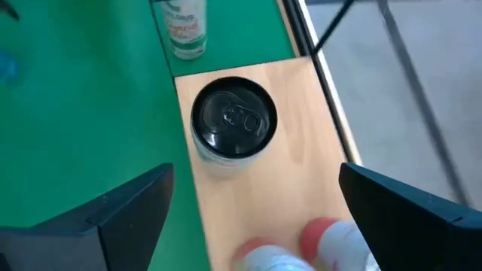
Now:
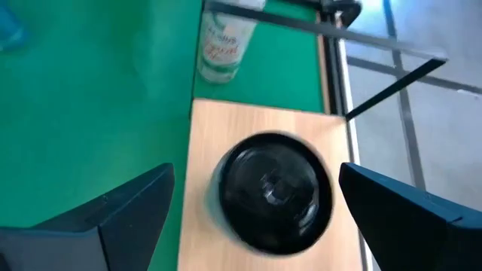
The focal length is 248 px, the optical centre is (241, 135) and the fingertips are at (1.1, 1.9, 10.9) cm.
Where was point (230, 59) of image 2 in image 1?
[195, 34]
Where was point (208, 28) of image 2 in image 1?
[166, 14]
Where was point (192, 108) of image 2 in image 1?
[176, 87]
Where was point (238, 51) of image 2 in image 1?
[199, 24]
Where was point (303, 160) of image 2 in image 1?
[256, 96]
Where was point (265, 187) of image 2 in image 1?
[224, 116]
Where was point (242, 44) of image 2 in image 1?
[200, 16]
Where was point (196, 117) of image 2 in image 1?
[182, 94]
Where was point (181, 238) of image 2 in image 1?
[197, 192]
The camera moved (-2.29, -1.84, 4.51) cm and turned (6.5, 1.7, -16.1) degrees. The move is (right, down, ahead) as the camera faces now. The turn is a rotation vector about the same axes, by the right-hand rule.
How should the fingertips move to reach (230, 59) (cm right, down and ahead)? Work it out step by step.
Same point in image 1: (195, 34)
Lens distortion: small
Corrected for the turn = (195, 34) rotated by (-6.5, -1.7, 16.1) degrees = (214, 55)
Parallax in x = 214 - 230 = -16 px
Pixels from centre = 214 - 241 = -27 px
Depth = (focal length * move right - pixels from centre * move ahead) / parallax = (248 * (-2.29) - (-27) * 4.51) / (-16) = (-567.92 - (-121.77)) / (-16) = -446.15 / (-16) = 27.9 cm
Right of the camera = (x - centre x) * depth / focal length = (230 - 241) * 27.9 / 248 = -1.2 cm
Down from the camera = (y - centre y) * depth / focal length = (59 - 135) * 27.9 / 248 = -8.6 cm
From the fingertips = (right, down, depth) - fingertips = (-1.2, -8.6, 27.9) - (1.1, 1.9, 10.9) = (-2.3, -10.5, 17.0) cm
Would the fingertips close on that exact spot? no
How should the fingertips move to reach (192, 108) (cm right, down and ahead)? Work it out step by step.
Same point in image 1: (176, 87)
Lens distortion: small
Corrected for the turn = (176, 87) rotated by (-6.5, -1.7, 16.1) degrees = (181, 98)
Parallax in x = 181 - 192 = -11 px
Pixels from centre = 181 - 241 = -60 px
Depth = (focal length * move right - pixels from centre * move ahead) / parallax = (248 * (-2.29) - (-60) * 4.51) / (-11) = (-567.92 - (-270.6)) / (-11) = -297.32 / (-11) = 27.0 cm
Right of the camera: about -5.4 cm
Down from the camera: about -3.1 cm
From the fingertips = (right, down, depth) - fingertips = (-5.4, -3.1, 27.0) - (1.1, 1.9, 10.9) = (-6.5, -5.0, 16.1) cm
Would the fingertips close on that exact spot? no
